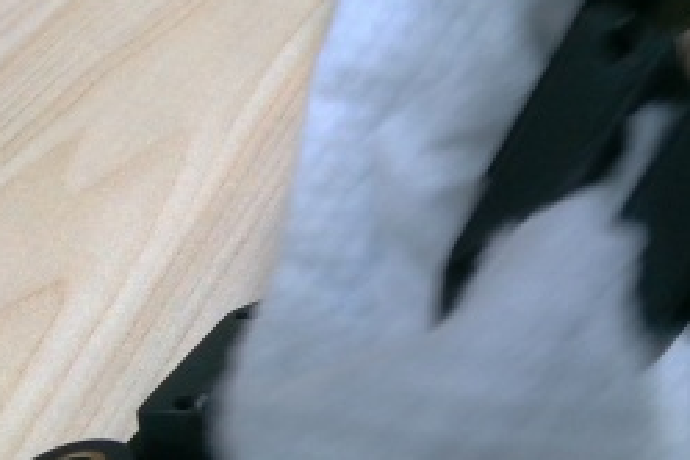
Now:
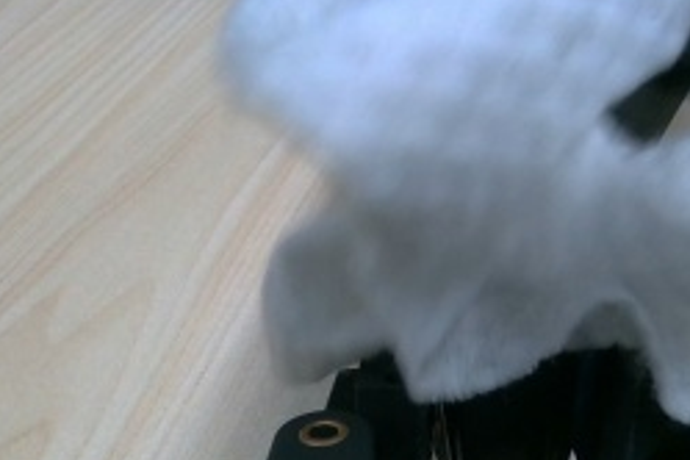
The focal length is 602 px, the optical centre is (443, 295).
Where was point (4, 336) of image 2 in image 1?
[15, 181]
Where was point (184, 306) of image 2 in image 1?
[223, 163]
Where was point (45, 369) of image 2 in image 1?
[62, 222]
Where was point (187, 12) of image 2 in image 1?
out of view
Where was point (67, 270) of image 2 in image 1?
[90, 112]
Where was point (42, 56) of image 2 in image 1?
out of view
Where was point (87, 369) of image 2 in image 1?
[109, 226]
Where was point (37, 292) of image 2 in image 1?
[54, 134]
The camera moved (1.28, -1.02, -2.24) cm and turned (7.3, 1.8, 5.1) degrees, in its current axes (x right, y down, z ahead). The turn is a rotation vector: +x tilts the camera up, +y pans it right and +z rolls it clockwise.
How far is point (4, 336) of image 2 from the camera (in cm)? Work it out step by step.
In image 1: (15, 181)
Lens distortion: small
Corrected for the turn = (15, 181) rotated by (-7.3, -1.8, -5.1) degrees = (-14, 297)
Shift in y = 297 - 336 = -39 px
Pixels from centre = 297 - 295 = 2 px
Depth = (focal length * move down - pixels from centre * move ahead) / shift = (602 * (-1.02) - 2 * (-2.24)) / (-39) = (-614.04 - (-4.48)) / (-39) = -609.56 / (-39) = 15.6 cm
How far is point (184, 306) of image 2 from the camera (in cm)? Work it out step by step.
In image 1: (223, 163)
Lens distortion: small
Corrected for the turn = (223, 163) rotated by (-7.3, -1.8, -5.1) degrees = (198, 261)
Shift in y = 261 - 306 = -45 px
Pixels from centre = 261 - 295 = -34 px
Depth = (focal length * move down - pixels from centre * move ahead) / shift = (602 * (-1.02) - (-34) * (-2.24)) / (-45) = (-614.04 - 76.16) / (-45) = -690.2 / (-45) = 15.3 cm
